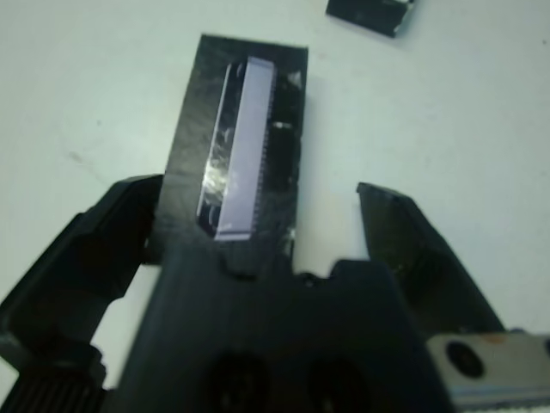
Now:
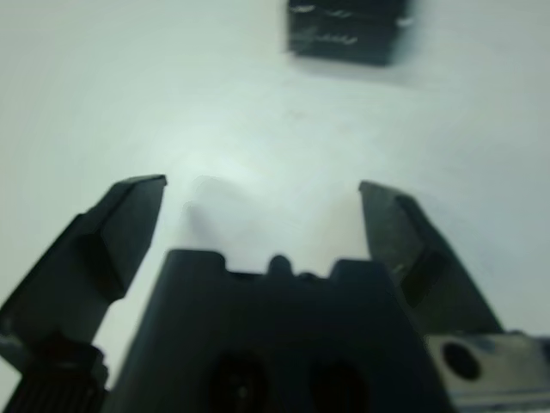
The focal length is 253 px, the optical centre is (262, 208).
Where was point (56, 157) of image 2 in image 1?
[140, 39]
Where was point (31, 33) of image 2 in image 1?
out of view
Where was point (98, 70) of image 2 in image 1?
out of view
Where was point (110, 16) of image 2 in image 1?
out of view
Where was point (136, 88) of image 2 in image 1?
[224, 17]
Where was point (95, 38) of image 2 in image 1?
out of view
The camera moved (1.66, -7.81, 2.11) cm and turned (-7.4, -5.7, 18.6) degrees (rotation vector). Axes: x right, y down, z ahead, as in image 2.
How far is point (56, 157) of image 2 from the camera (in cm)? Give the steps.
Match in image 1: (140, 39)
Lens distortion: small
Corrected for the turn = (140, 39) rotated by (7.4, 5.7, -18.6) degrees = (107, 46)
Disparity in y = 46 - 157 = -111 px
Pixels from centre = 46 - 208 = -162 px
Depth = (focal length * move down - pixels from centre * move ahead) / disparity = (253 * (-7.81) - (-162) * 2.11) / (-111) = (-1975.93 - (-341.82)) / (-111) = -1634.11 / (-111) = 14.7 cm
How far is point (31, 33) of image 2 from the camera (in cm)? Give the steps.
Match in image 1: out of view, so can't triangulate
Depth: about 16.8 cm
